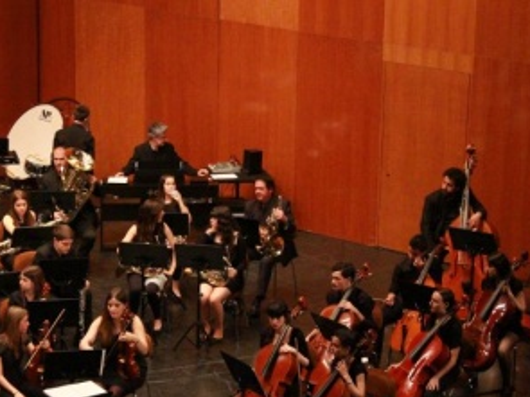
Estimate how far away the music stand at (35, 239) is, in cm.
1330.9
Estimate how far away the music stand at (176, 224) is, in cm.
1365.2
